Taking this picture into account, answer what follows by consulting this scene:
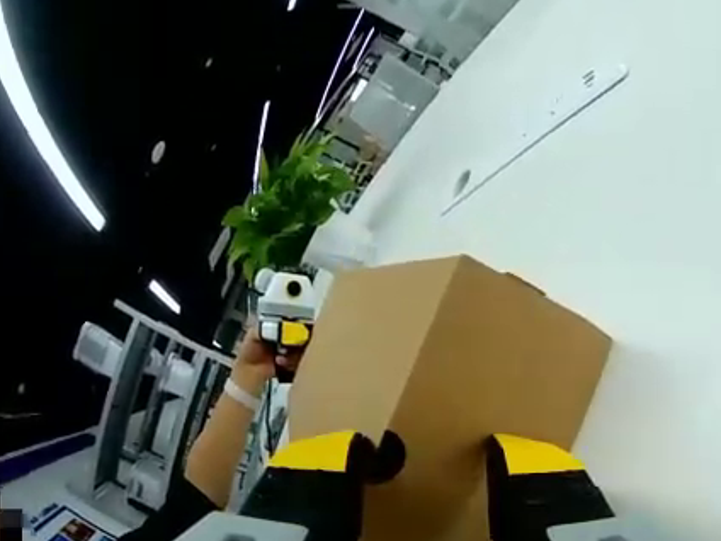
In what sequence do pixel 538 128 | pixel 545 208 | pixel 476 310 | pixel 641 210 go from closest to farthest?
pixel 476 310
pixel 641 210
pixel 545 208
pixel 538 128

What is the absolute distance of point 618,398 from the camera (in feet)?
0.395

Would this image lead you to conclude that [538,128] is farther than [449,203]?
No

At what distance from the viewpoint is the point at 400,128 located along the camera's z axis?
68.78 inches

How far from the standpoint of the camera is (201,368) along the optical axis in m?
2.215

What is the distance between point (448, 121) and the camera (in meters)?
0.675

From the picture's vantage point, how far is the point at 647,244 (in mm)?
137

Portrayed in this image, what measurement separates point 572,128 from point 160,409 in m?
4.374

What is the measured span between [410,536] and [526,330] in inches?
3.45

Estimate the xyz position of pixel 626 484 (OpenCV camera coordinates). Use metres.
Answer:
(0.104, 0.088, 0.095)

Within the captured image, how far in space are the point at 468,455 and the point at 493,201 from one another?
276mm

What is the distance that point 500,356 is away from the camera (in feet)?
0.373

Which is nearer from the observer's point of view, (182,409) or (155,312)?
(182,409)

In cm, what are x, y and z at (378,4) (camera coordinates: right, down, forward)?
(11.0, -388.8, 417.0)

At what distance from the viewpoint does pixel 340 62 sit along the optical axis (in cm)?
488.3

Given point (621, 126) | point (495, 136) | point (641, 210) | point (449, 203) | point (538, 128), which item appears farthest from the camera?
point (449, 203)

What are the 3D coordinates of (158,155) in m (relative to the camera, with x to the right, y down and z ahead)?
(-2.045, -1.127, 3.033)

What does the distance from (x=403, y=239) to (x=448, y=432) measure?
0.494m

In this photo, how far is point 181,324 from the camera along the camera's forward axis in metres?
4.354

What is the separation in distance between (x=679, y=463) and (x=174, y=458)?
2802 millimetres

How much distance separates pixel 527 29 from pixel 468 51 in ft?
1.525

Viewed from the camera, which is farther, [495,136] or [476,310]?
[495,136]

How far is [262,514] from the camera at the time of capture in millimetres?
68
